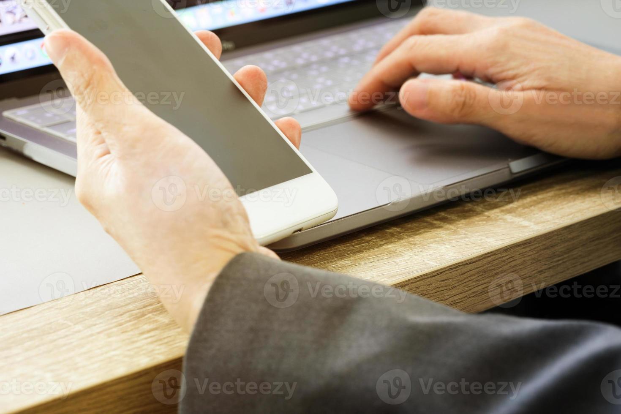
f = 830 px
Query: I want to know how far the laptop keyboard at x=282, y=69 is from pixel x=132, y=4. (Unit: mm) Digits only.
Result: 165
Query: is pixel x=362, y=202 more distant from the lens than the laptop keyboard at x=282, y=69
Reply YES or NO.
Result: NO.
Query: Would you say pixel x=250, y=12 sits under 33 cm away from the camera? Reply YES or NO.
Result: NO.
